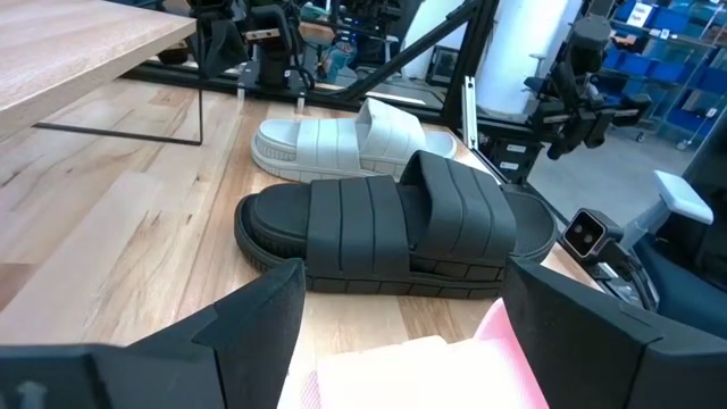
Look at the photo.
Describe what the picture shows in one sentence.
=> A black slide sandal and a pale one lie on a wooden tabletop in front of dark gripper fingers, with a pink and white item between the fingers and robotic equipment in the background.
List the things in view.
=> In view are a black slide sandal, a pale slide sandal, a pink and white item, dark gripper fingers, a wooden tabletop, black robotic equipment and shelves with blue bins.
I'm wondering how far the point at (645, 186) is from the spot located at (425, 364). In centimetres, please. No need to be exact. Spell it out.
=> four hundred six centimetres
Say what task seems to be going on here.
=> A gripper seems to be handling or arranging items on a wooden table where slide sandals are laid out.
